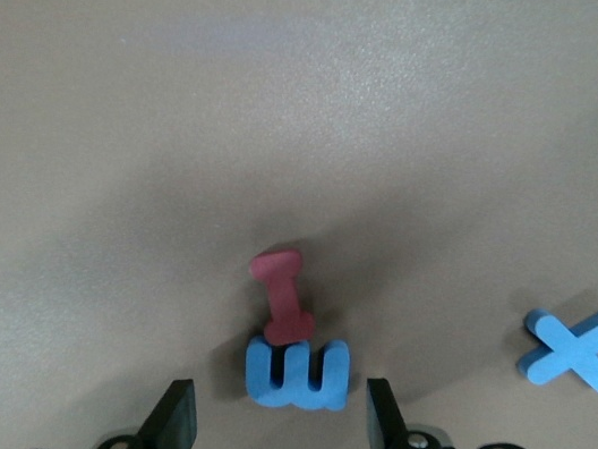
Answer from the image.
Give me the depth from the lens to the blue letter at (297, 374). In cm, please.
15.4 centimetres
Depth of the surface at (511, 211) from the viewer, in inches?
5.8 inches
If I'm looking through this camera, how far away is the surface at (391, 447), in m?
0.110 metres
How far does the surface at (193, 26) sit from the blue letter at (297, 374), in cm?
12.3 centimetres
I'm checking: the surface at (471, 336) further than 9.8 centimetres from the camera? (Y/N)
Y
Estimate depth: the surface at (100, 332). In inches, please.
6.4 inches
